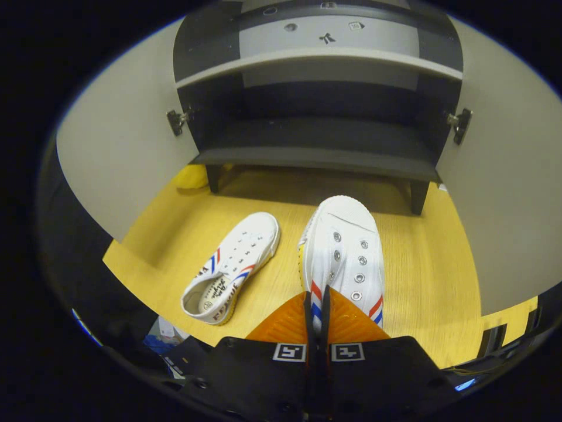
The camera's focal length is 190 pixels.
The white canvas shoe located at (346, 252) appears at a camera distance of 15 centimetres.
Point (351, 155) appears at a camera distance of 27 centimetres.
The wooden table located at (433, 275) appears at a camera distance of 21 centimetres.
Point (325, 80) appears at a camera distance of 33 centimetres.
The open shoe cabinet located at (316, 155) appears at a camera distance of 28 centimetres.
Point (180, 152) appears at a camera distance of 30 centimetres.
